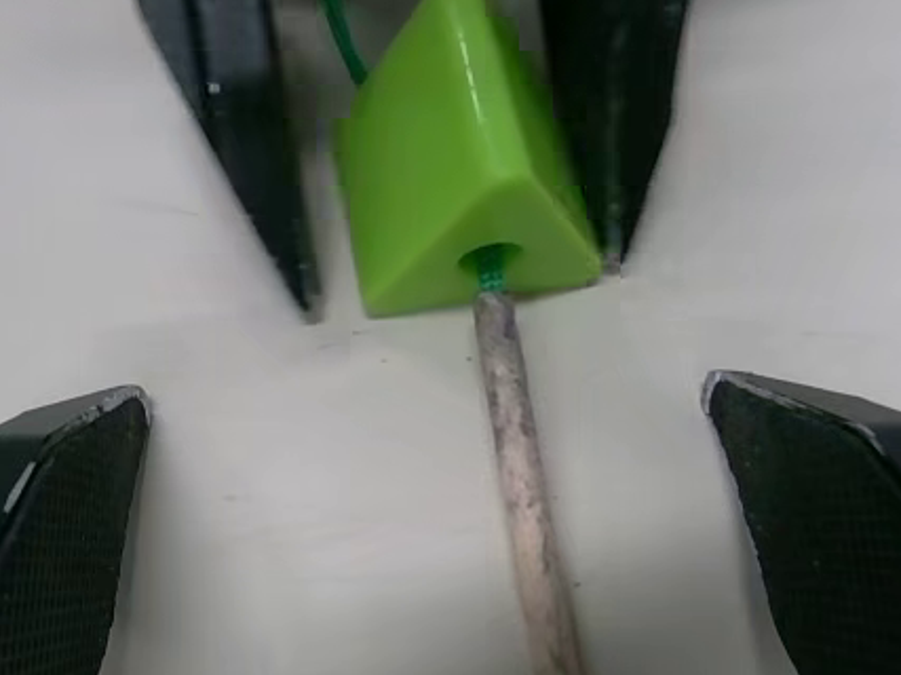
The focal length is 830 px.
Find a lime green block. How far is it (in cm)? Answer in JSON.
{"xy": [450, 155], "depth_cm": 9.0}
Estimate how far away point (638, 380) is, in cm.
10.4
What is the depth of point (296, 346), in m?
0.11
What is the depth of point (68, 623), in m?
0.08
